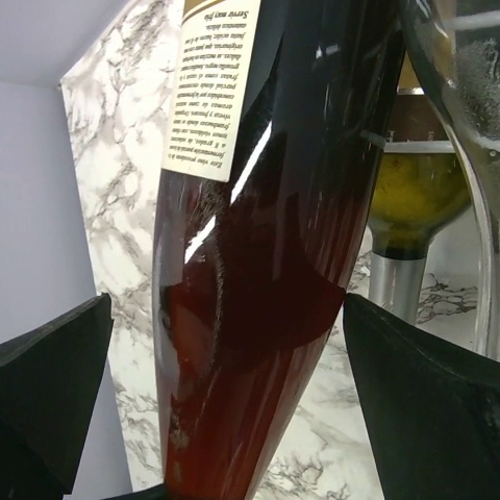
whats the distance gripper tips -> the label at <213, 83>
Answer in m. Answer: The gap is 0.08 metres.
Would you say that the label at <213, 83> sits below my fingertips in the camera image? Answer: No.
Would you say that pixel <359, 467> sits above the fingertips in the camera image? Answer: No.
